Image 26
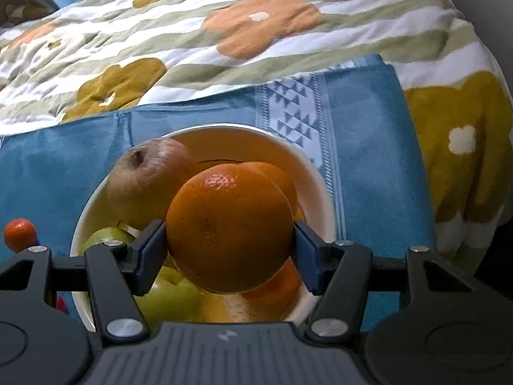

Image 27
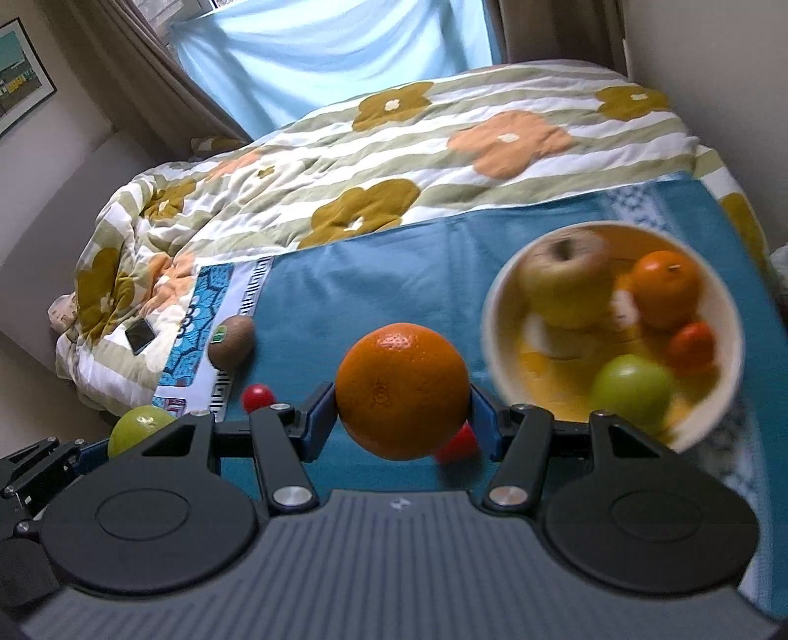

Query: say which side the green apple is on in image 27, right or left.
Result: Right.
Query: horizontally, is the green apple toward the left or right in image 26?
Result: Left.
